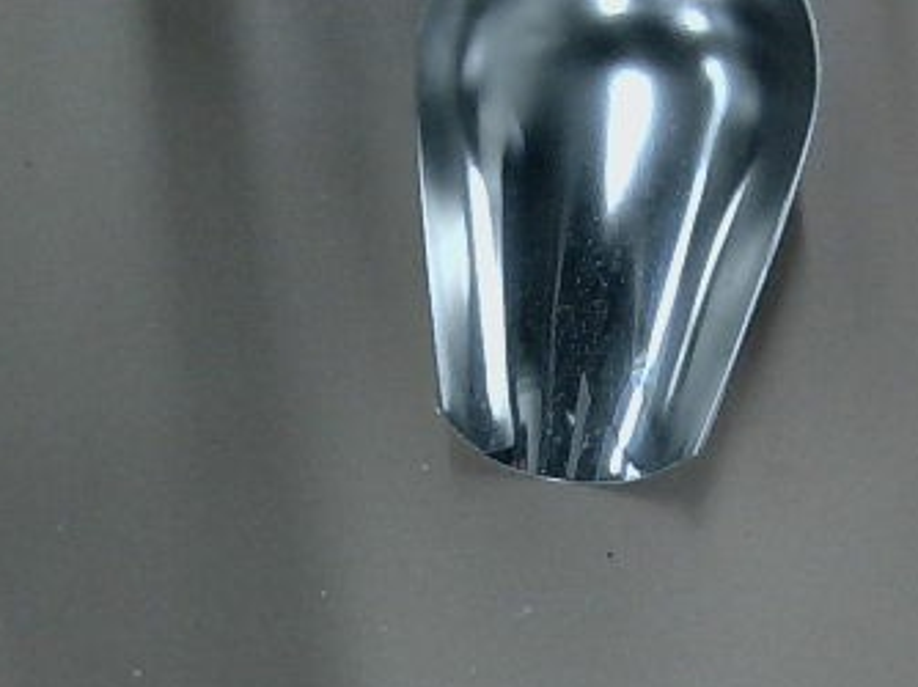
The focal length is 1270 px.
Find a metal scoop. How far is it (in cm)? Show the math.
Pixel: (619, 42)
Edge pixels: (421, 174), (798, 174)
Size in the image = 798 − 421 = 377 px
Actual size ≈ 9.4 cm
Distance = focal length × actual size / size in the image = 1270 × 9.4 / 377 = 31.7 cm
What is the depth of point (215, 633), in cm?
34.4
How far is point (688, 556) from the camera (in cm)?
34.8
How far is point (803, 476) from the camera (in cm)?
34.9
